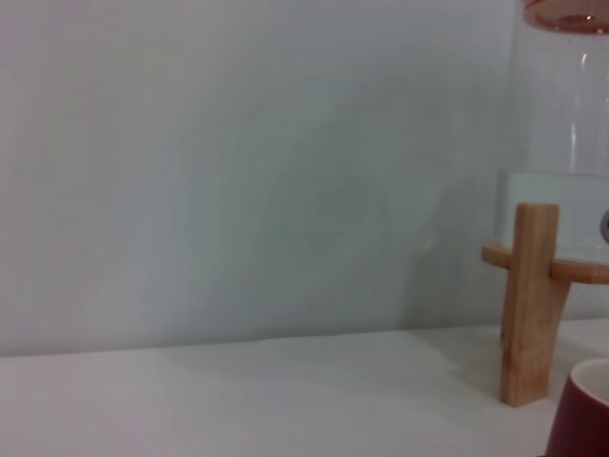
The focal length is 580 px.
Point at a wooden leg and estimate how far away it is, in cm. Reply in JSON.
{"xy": [536, 297], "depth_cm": 40.3}
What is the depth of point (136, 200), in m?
0.467
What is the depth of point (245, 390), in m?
0.406
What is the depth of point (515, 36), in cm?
47.9
